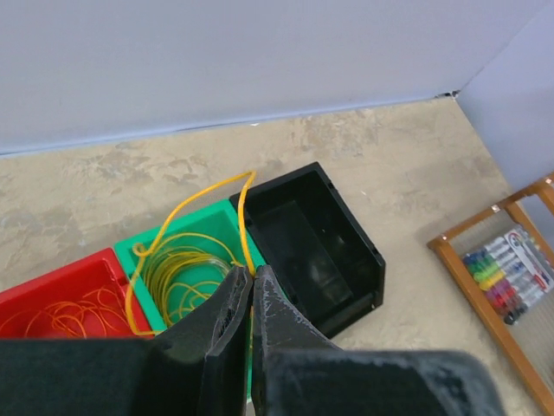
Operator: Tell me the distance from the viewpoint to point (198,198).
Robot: 461 mm
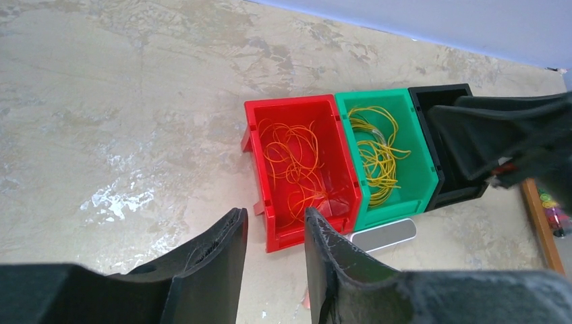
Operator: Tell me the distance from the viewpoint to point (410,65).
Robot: 545 mm
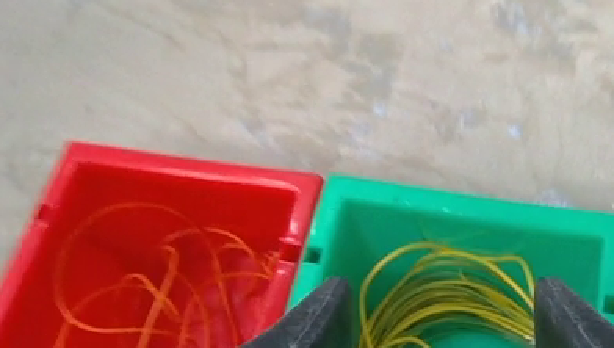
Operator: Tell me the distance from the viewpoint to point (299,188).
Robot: 278 mm
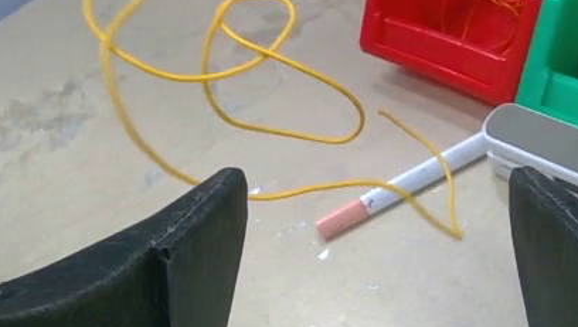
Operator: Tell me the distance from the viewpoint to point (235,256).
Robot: 142 mm
